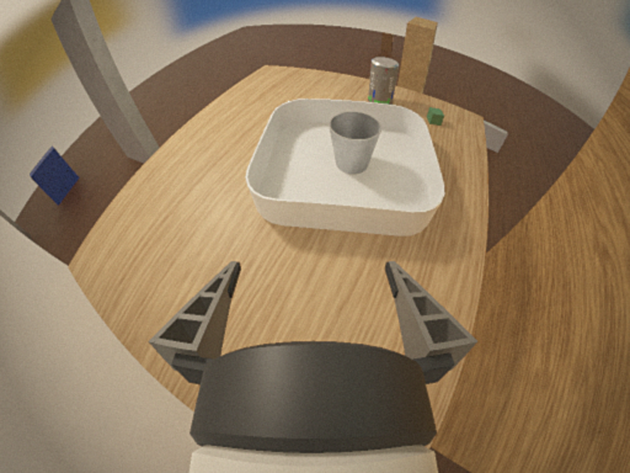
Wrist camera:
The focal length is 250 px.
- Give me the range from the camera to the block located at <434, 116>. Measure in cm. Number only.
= 49.6
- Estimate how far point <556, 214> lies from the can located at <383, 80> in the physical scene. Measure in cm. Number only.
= 68.4
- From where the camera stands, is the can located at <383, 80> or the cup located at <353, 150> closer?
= cup
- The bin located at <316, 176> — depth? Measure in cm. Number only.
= 43.2
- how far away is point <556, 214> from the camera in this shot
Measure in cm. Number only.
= 51.4
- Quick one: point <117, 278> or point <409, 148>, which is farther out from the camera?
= point <409, 148>
